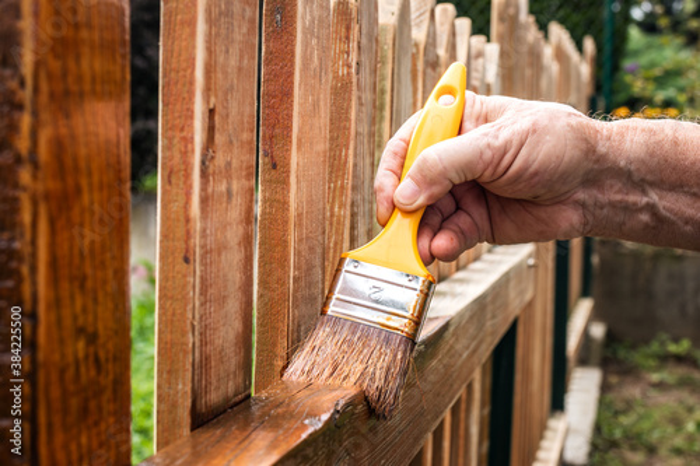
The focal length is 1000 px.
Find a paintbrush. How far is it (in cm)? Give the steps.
Position in the image: (381, 287)
Endpoints: (345, 385), (459, 63)
Size in the image = √((459 - 345)² + (385 - 63)²) = 342 px
Physical size ≈ 18.0 cm
Distance from the camera = focal length · physical size / size in the image = 1000 · 18.0 / 342 = 52.6 cm
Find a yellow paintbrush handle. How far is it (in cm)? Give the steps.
Position in the image: (422, 139)
Endpoints: (388, 265), (458, 63)
Size in the image = √((458 - 388)² + (265 - 63)²) = 214 px
Physical size ≈ 12.1 cm
Distance from the camera = focal length · physical size / size in the image = 1000 · 12.1 / 214 = 56.5 cm
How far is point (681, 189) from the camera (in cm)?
66.2
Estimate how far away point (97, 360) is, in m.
0.395
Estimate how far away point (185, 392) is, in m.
0.454
